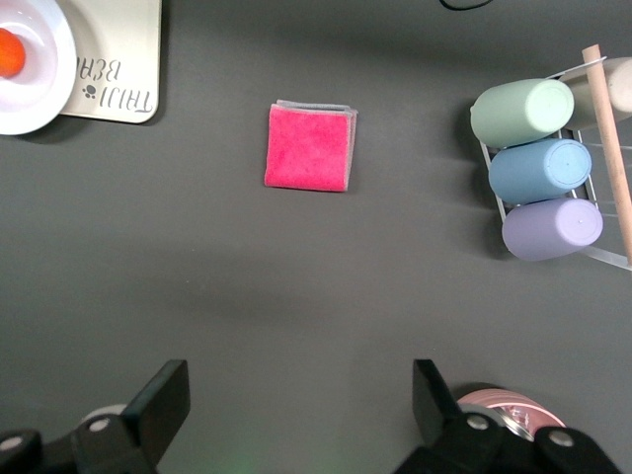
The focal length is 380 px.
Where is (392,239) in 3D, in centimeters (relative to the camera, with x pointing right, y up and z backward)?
(11.1, -0.1, -57.7)

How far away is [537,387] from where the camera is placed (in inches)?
23.97

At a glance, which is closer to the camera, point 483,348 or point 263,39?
point 263,39

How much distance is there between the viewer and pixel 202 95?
55.3 cm

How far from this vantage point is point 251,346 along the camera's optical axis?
62.3cm

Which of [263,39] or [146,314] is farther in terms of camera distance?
[146,314]

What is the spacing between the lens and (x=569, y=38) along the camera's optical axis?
20.10 inches

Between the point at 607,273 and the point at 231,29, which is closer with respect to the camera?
the point at 231,29

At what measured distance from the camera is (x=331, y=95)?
1.779 feet

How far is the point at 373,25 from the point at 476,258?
0.366 m

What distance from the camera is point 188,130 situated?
0.564 metres

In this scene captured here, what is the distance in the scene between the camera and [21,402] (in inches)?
26.25

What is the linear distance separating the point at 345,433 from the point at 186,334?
1.029ft

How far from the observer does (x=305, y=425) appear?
0.644 meters

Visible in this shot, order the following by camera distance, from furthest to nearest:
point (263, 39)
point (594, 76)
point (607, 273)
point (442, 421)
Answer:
point (607, 273)
point (263, 39)
point (594, 76)
point (442, 421)

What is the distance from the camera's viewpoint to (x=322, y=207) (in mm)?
574

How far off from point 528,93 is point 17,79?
0.693 m

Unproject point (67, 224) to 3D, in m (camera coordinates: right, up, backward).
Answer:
(-0.400, 0.022, -0.604)

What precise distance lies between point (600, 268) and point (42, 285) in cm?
88.1

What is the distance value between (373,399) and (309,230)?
30.0 cm

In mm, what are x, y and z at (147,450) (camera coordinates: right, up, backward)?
(-52, -64, -114)

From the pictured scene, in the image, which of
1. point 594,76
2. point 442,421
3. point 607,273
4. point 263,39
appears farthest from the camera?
point 607,273

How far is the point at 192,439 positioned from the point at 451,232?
22.11 inches
